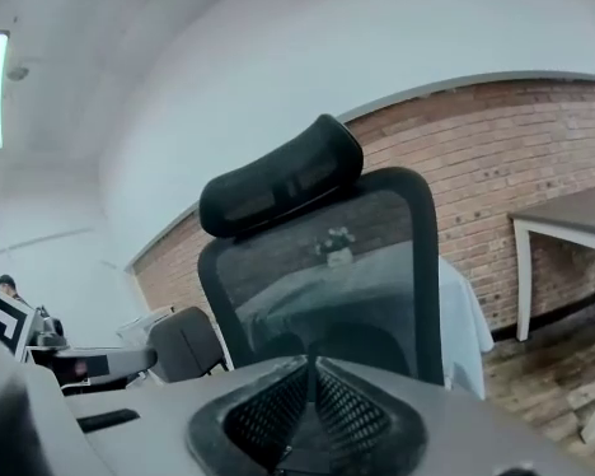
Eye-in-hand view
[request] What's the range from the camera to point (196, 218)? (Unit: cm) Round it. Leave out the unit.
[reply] 144
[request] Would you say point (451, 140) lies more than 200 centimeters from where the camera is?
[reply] No
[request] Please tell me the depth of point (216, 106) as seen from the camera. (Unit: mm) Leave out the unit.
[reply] 1077
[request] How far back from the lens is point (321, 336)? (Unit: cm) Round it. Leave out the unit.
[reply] 32
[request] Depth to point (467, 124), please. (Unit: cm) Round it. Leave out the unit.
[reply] 67
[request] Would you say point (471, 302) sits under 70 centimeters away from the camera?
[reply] Yes
